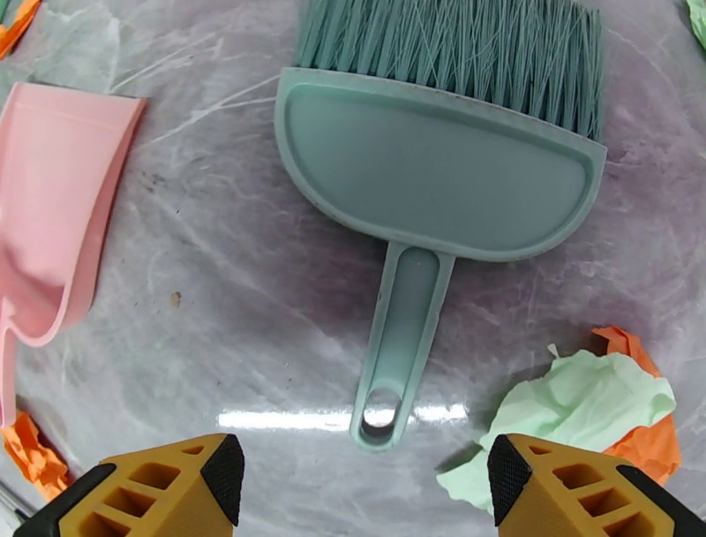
Tell me whether the teal brush at <437, 124> is above or below the gripper axis in the wrist view, and how far. Measure in inches.
up: 2.9 inches

left or right of the jaws: the pink dustpan
left

left or right for the teal brush at <437, 124>
right

Along the tool's pointing axis, how far past the tip is the pink dustpan in inches?
3.8 inches

What's the approach distance from the fingertips to the teal brush at <437, 124> in inches?
2.9 inches

Seen from my wrist camera, is the pink dustpan above or below my line, and how far in inches?
up: 3.3 inches

